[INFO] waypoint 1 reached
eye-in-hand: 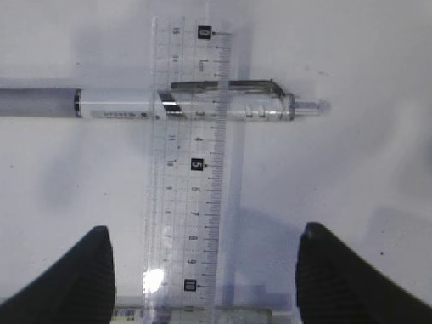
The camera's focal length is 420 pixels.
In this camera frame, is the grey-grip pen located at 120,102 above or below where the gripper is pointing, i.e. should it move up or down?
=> up
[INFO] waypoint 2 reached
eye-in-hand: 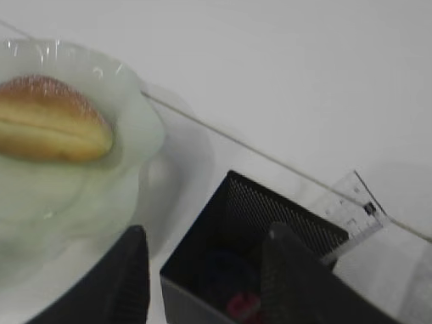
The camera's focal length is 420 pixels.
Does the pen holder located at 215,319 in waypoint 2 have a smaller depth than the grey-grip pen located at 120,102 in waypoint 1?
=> No.
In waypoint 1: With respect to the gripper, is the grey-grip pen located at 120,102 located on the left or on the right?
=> left
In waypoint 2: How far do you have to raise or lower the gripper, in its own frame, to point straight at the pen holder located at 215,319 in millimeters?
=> down: 86
